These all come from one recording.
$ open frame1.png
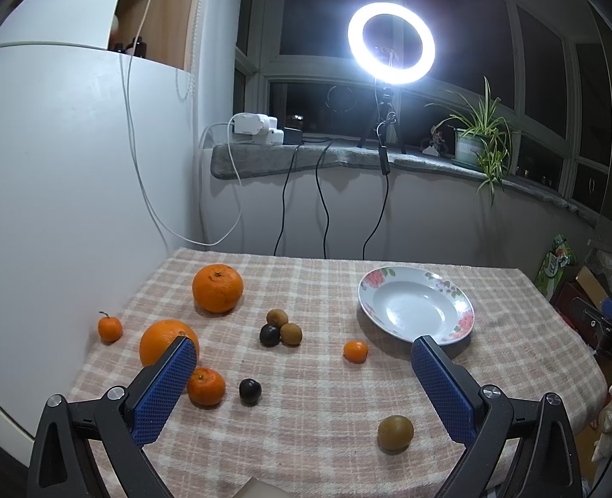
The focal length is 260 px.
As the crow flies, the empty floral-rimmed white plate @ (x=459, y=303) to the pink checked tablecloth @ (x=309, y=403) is 26.4 cm.
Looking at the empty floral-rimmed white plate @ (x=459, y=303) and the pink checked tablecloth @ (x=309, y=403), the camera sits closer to the pink checked tablecloth.
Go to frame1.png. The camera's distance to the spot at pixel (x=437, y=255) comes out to 67.5 cm.
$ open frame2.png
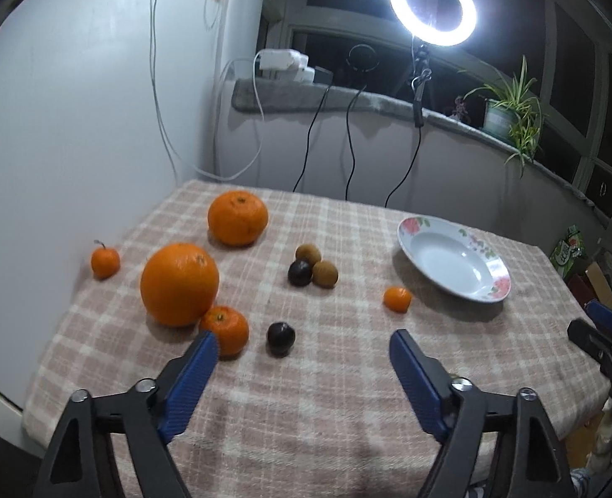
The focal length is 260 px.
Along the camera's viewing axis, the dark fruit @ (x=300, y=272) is 25.5 cm out.
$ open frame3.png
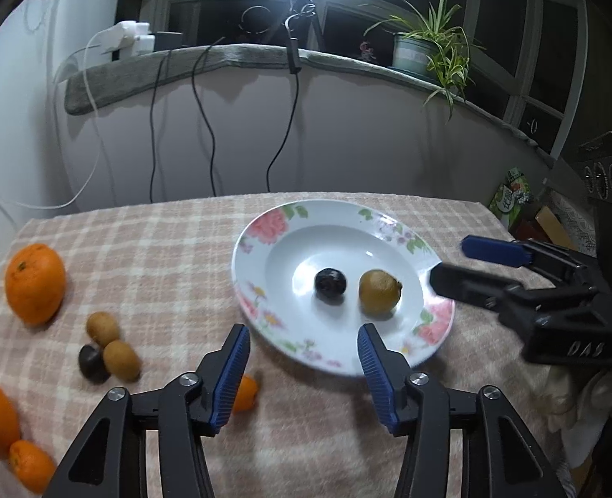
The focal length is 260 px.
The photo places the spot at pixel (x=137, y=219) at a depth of 24.0 cm.
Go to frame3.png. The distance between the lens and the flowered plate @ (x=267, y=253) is 20.3 cm.
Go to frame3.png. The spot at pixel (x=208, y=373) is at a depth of 7.8 cm.
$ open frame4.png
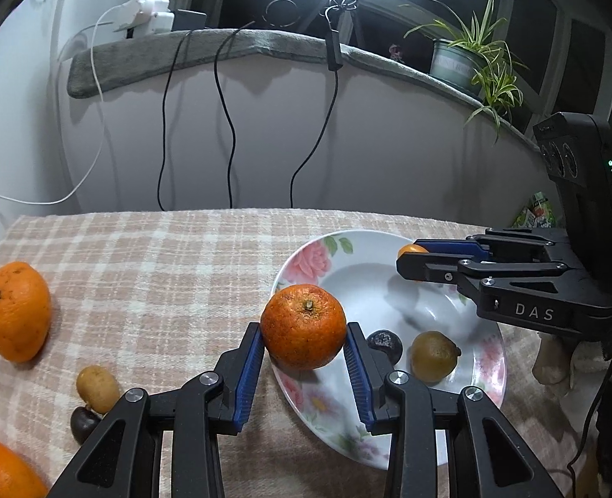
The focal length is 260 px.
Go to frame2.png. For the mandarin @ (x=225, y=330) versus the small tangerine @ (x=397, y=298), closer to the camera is the mandarin.
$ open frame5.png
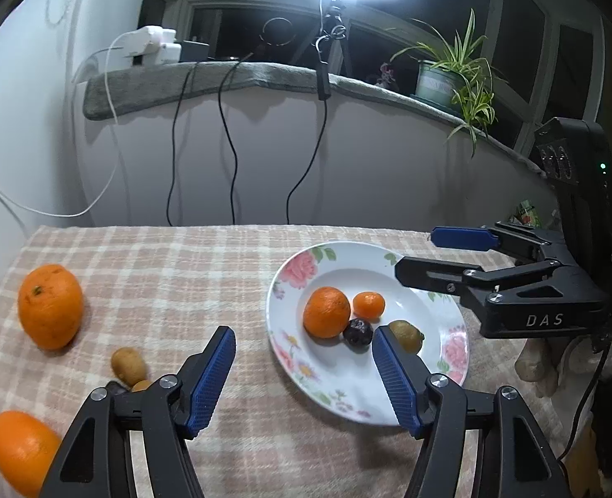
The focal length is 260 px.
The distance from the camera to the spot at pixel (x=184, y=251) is 24.9 cm.
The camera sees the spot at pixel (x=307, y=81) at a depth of 35.1 cm.
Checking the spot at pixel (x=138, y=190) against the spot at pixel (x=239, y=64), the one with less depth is the spot at pixel (x=239, y=64).
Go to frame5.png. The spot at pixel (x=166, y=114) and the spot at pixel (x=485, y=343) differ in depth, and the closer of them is the spot at pixel (x=485, y=343).
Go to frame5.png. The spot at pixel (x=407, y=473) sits 11.5 cm from the camera.
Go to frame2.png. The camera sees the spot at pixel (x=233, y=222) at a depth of 27.3 cm.
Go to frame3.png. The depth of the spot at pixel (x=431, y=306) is 18.1 cm.
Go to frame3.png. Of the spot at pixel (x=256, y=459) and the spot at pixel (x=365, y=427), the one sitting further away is the spot at pixel (x=365, y=427).
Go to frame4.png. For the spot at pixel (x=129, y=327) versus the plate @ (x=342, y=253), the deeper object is the plate @ (x=342, y=253).
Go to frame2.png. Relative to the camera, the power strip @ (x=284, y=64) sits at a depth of 45.2 cm.
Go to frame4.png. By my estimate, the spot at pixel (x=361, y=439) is 9.5 cm from the camera.
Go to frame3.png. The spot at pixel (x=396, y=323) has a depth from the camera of 18.1 cm.
